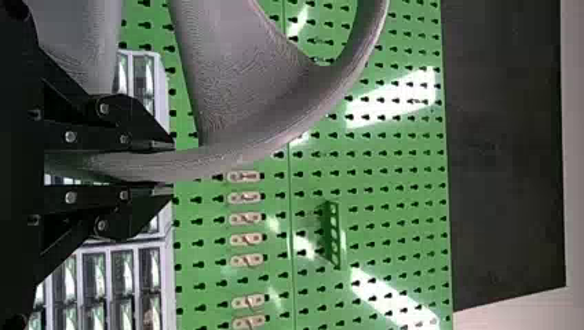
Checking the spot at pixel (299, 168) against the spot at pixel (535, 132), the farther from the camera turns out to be the spot at pixel (535, 132).
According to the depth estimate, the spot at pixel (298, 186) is 742 mm from the camera.
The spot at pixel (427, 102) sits 868 mm from the camera.
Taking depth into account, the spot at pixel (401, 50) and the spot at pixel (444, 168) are 365 mm apart.
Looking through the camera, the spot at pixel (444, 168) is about 872 mm away.
